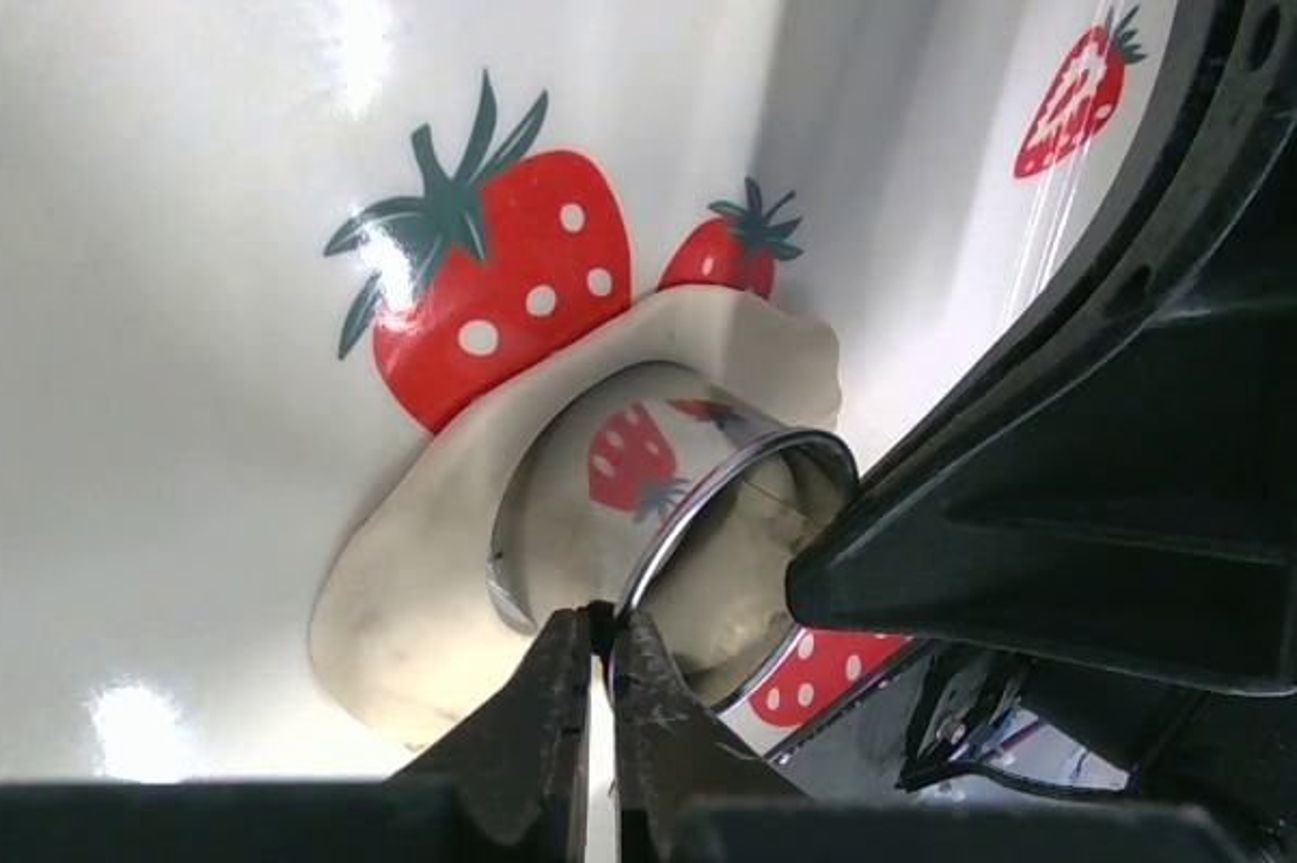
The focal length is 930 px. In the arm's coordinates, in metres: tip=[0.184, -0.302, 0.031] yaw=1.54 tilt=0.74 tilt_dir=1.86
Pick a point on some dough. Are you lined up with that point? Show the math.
Dough: pixel (404, 609)
Where the gripper would land, going straight down: (539, 578)
Gap right in the picture ≈ -0.022 m
Gap up in the picture ≈ 0.002 m
Picture right, in the arm's axes = (cos(yaw), sin(yaw)) = (cos(1.54), sin(1.54)) = (0.031, 1.000)
Picture up, in the arm's axes = (-sin(yaw), cos(yaw)) = (-1.000, 0.031)
Move = gap right · picture right + gap up · picture up = -0.022 · (0.031, 1.000) + 0.002 · (-1.000, 0.031) = (-0.003, -0.022) m
Goal = tip + move = (0.184, -0.302) + (-0.003, -0.022) = (0.181, -0.324) m
Length of the move = √((-0.003)² + (-0.022)²) = 0.022 m
Lined up (within 0.02 m)? 0.022 ≥ 0.02, so no
